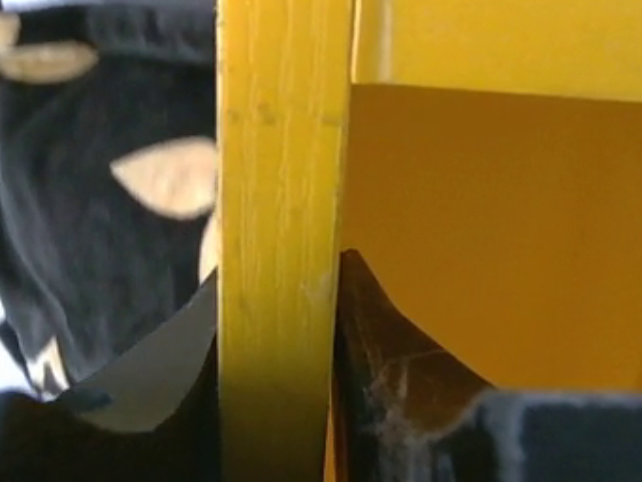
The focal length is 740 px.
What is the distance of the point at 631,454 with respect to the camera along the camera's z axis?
0.110ft

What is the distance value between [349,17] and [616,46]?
0.100ft

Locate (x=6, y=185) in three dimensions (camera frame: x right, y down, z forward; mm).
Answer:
(-206, -36, 473)

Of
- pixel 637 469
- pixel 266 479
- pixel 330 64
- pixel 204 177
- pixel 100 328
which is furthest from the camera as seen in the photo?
pixel 100 328

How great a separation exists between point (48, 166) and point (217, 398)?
1.399 ft

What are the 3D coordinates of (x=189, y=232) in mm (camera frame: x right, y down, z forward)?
(-80, -6, 443)

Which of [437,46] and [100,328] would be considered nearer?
[437,46]

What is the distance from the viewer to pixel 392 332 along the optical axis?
10.2 centimetres

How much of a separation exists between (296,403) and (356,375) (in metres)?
0.01

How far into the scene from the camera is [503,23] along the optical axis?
0.265ft

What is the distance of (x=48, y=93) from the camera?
1.528ft

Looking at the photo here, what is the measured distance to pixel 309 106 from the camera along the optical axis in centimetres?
8.2

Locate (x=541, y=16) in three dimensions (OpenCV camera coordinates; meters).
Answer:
(0.024, -0.025, 0.081)

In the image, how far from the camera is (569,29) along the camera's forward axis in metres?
0.08

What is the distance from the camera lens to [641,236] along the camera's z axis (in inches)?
13.83

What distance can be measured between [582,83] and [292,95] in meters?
0.03

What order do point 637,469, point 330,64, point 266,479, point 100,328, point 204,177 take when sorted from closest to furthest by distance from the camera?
point 637,469
point 330,64
point 266,479
point 204,177
point 100,328

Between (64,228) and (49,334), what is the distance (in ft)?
0.30

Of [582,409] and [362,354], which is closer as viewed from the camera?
[582,409]

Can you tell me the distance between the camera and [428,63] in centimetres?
8.2

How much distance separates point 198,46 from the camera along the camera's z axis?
0.46 m

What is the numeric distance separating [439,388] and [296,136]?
32 millimetres
